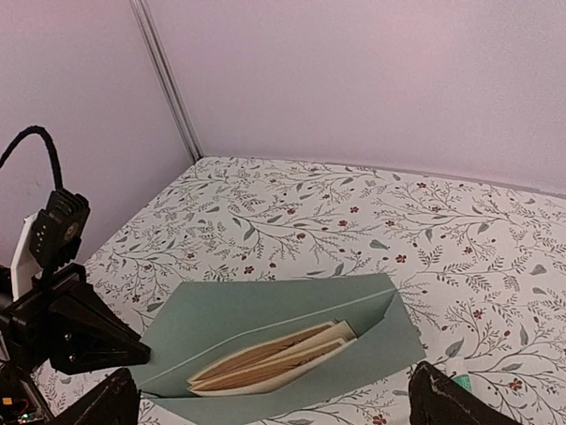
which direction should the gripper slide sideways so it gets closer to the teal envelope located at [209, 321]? left
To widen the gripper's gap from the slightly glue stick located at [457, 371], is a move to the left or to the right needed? left
